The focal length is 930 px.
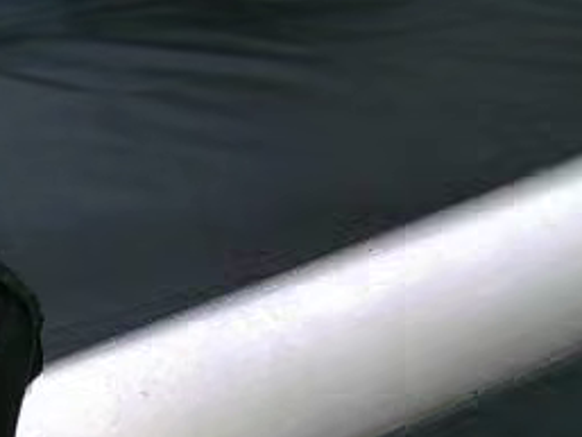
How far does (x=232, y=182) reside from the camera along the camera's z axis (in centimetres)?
38.0

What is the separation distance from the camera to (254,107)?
44.4 cm

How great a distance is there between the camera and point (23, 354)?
98 mm

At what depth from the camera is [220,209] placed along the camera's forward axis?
1.178 ft

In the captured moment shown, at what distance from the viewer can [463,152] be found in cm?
39.2

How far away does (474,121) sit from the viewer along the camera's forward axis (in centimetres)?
42.0

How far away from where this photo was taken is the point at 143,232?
0.35 metres

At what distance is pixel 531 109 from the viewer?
428 millimetres

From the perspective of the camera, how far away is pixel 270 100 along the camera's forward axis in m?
0.45
